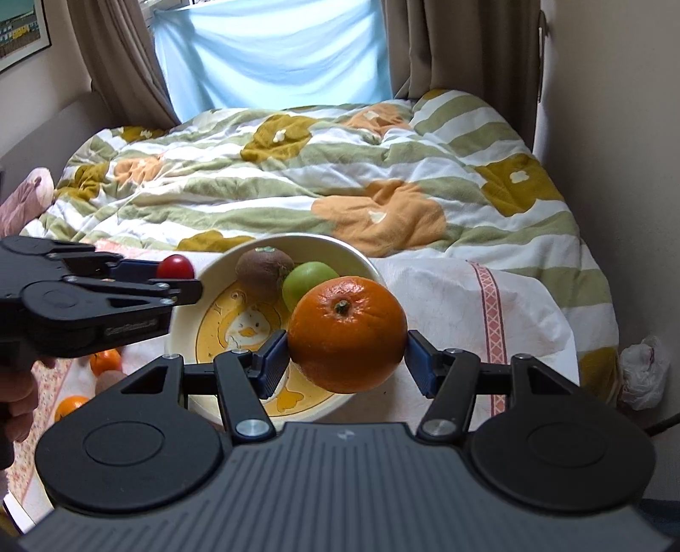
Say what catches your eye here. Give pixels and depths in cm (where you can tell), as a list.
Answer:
- tomato (175, 268)
- kiwi (264, 274): 27.8 cm

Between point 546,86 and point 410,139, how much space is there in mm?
684

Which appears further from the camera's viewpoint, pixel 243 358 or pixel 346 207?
pixel 346 207

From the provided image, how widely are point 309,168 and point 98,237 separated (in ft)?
2.314

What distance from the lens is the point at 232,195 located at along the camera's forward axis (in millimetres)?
795

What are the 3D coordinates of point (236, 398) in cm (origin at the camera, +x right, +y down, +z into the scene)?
(-2.6, 3.3, 6.9)

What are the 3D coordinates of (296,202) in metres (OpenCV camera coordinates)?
(-0.108, -0.132, 0.704)

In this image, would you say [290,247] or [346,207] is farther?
[346,207]

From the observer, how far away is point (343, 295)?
0.128 metres

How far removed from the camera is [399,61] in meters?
1.011

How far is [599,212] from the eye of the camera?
2.250 feet

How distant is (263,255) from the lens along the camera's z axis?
0.287 meters

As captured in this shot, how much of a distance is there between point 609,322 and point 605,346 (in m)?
0.045

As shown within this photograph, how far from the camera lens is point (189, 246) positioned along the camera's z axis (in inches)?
26.85

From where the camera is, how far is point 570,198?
0.848 meters

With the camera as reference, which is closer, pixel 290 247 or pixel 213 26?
pixel 290 247

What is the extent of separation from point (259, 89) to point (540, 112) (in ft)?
4.142

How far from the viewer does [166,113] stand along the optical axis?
4.329 ft
